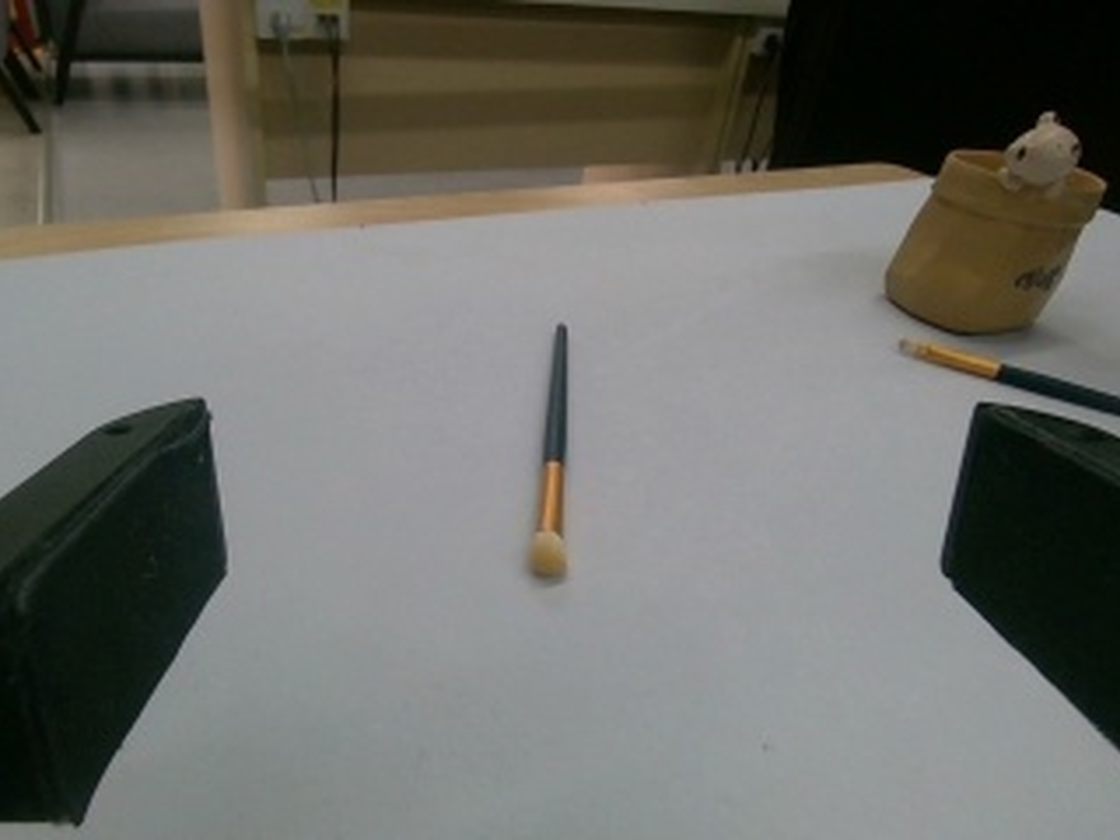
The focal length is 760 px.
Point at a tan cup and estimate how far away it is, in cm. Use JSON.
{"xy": [974, 271], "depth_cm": 37.3}
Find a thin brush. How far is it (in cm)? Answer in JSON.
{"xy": [547, 547], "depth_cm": 22.2}
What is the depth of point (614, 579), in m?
0.225
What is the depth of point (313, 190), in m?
1.612
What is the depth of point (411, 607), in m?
0.210
